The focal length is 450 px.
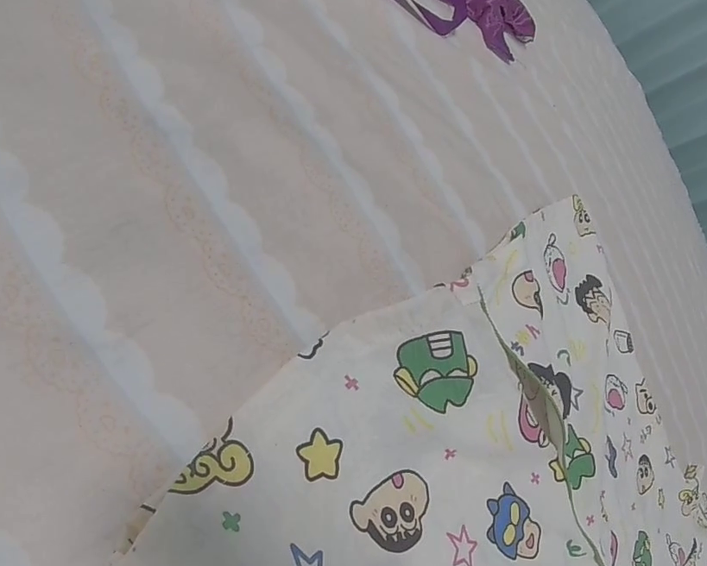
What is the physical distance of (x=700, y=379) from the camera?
59.5cm

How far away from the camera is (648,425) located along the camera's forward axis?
1.271 feet

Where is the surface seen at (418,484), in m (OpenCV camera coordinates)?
(0.031, 0.099, 0.204)

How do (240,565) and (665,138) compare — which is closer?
(240,565)

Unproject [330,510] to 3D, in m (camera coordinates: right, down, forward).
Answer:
(-0.012, 0.094, 0.172)

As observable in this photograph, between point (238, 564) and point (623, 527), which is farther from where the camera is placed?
point (623, 527)

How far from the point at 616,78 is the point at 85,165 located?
1.047m

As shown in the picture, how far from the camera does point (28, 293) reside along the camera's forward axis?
0.145 metres

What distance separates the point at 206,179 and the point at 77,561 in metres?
0.161

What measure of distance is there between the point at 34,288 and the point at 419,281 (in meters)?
0.189

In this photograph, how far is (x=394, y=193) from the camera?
0.275m

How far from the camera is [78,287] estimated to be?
0.514 feet

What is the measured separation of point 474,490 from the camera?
8.78 inches

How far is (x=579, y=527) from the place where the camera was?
0.258 metres

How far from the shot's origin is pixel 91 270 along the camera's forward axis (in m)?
0.162

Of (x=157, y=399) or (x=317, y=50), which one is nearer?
(x=157, y=399)

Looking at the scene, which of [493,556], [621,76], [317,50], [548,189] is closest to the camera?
[493,556]

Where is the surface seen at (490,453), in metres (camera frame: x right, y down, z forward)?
(0.078, 0.096, 0.234)

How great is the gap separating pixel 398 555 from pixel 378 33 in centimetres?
35.1

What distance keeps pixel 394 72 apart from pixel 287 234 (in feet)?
0.585

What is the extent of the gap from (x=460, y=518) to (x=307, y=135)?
22.4 cm

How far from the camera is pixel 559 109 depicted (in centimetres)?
52.7

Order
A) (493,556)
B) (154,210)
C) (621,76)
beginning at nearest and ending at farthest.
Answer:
(154,210), (493,556), (621,76)
